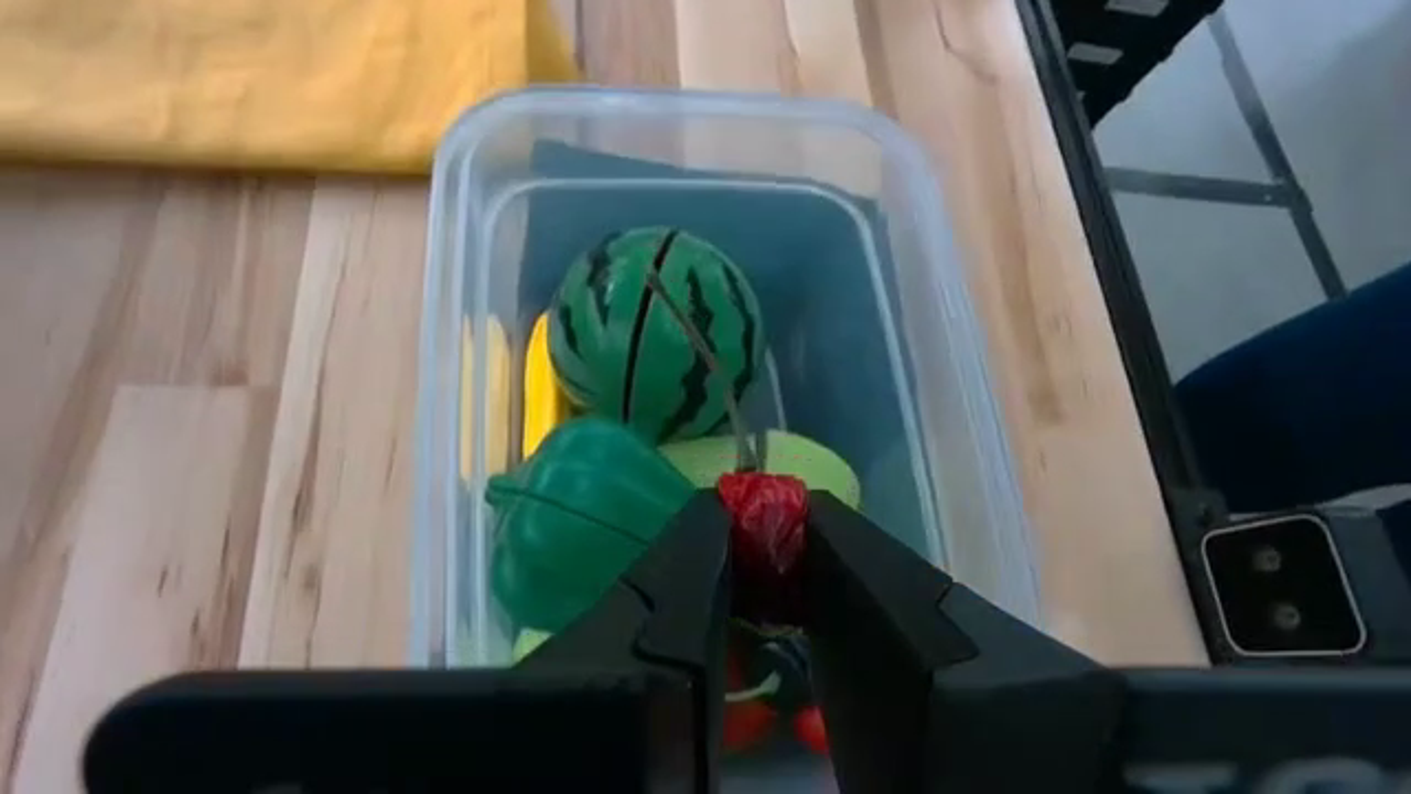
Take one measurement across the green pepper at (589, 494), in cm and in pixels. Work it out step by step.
Real span ≈ 4.3 cm
Endpoints: (491, 588), (645, 442)
Apparent span = √((645 − 491)² + (588 − 442)²) = 212 px
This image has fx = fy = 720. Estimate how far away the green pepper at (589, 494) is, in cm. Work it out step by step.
Depth = focal length × real span / apparent span = 720 × 4.3 / 212 = 14.6 cm
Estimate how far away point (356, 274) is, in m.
0.239
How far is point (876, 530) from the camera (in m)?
0.090
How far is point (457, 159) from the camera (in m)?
0.162
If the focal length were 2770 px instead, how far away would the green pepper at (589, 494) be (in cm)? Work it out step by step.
Depth = focal length × real span / apparent span = 2770 × 4.3 / 212 = 56.2 cm
